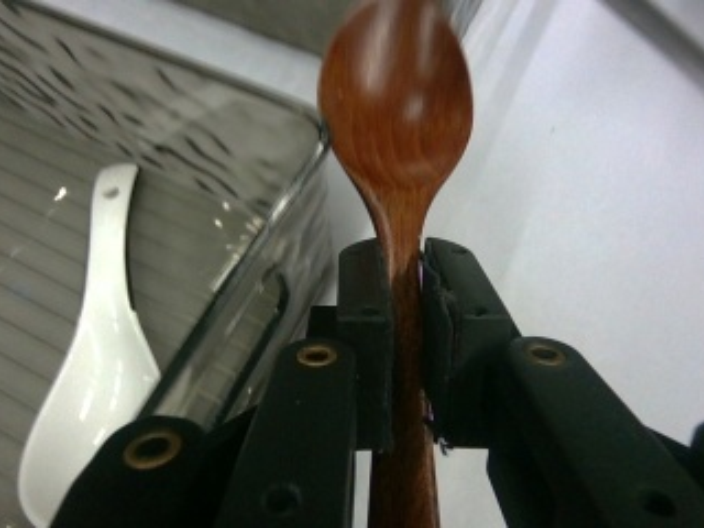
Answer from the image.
need distance the white ceramic soup spoon at (93,364) to point (64,298)
Tell me briefly.
Answer: About 4.0cm.
Of point (20,452) and point (621,119), is the latter farther from the camera?
Answer: Yes.
Which is more close to camera, the white ceramic soup spoon at (93,364) or point (64,298)? Answer in a sentence.
Answer: The white ceramic soup spoon at (93,364) is closest.
How far would I have to move to get from point (621,119) to point (553,485) in a straight line? Tell me briefly.
Answer: 21.2cm or so.
Depth of point (412,75) from the viewer? Answer in a sentence.
Answer: It's about 10.8cm away.
What's the camera depth reading for point (284,320)? Tell me briefly.
Answer: Somewhere near 15.2cm.
